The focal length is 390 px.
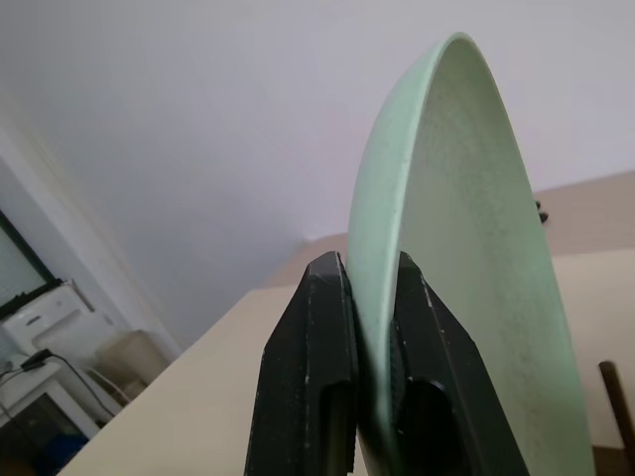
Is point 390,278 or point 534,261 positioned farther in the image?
point 534,261

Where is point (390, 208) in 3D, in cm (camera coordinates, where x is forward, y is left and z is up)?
(7.0, -1.4, 0.5)

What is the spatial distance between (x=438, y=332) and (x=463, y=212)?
0.387 feet

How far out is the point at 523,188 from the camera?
7.77 inches

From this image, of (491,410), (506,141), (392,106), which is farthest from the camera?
(506,141)

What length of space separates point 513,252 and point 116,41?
94.7cm

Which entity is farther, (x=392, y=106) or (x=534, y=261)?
(x=534, y=261)

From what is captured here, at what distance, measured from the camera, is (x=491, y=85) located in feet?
0.521

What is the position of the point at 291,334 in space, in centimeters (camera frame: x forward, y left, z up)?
(6.5, 0.3, -1.6)

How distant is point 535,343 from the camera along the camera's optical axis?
20.0 cm

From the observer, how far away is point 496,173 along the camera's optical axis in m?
0.189

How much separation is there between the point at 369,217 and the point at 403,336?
0.023 m

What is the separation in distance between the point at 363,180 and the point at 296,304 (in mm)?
29

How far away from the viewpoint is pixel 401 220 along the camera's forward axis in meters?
0.070

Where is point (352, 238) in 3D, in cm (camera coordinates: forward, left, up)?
(7.7, -0.8, 0.0)

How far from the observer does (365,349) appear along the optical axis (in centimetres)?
6.7

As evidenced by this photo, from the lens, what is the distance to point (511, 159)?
7.39 inches

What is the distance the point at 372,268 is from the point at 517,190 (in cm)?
16.0

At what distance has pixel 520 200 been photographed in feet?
0.654

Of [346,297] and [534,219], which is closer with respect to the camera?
[346,297]

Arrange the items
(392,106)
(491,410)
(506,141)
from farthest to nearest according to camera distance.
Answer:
(506,141), (392,106), (491,410)

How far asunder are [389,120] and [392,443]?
0.061m

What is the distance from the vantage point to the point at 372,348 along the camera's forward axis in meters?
0.065
